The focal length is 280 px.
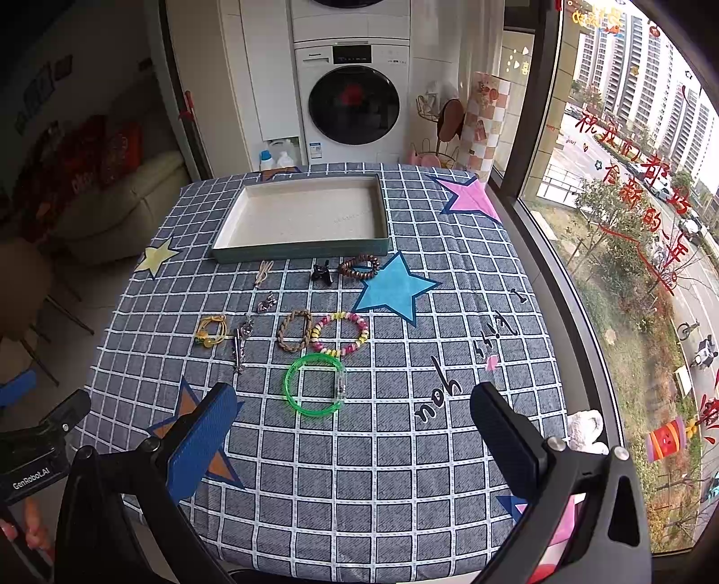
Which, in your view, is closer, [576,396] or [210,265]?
[210,265]

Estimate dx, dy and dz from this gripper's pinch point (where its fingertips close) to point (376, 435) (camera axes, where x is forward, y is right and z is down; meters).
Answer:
(0.153, 0.026, 0.105)

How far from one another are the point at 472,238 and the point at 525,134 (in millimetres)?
996

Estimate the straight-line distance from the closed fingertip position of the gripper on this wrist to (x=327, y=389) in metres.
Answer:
0.198

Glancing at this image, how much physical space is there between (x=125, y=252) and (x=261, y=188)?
118.2 cm

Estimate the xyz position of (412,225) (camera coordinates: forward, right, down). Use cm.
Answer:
(47.7, 10.9, -14.6)

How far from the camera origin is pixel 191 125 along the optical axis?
3.063 feet

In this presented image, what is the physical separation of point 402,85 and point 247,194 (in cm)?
119.6

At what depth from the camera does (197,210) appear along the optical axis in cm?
55.0

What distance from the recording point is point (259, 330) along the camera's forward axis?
363 mm

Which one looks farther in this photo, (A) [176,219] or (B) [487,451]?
(A) [176,219]

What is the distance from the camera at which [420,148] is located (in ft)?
4.715

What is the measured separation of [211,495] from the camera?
0.236 metres

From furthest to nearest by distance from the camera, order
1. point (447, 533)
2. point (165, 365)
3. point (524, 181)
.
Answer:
point (524, 181) → point (165, 365) → point (447, 533)

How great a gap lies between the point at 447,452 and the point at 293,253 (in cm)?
35.6

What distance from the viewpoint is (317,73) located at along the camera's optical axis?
3.493 feet

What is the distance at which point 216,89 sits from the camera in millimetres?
850

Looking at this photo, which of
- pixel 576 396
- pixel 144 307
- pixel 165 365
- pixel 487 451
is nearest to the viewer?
pixel 487 451

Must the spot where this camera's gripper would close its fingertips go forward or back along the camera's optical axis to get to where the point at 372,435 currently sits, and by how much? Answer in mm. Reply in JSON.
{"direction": "forward", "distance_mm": 153}

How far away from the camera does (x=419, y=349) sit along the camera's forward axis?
34.0cm

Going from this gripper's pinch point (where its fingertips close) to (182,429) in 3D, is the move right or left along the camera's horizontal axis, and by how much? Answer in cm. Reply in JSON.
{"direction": "left", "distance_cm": 5.7}

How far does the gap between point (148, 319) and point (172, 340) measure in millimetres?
86

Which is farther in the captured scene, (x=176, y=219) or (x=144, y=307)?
(x=176, y=219)

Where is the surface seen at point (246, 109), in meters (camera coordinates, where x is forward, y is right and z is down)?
(1.100, -0.550, -1.034)

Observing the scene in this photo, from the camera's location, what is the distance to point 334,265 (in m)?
0.426

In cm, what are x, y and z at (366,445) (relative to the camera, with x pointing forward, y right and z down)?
(27.6, 1.5, 15.2)

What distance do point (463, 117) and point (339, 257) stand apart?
113.4cm
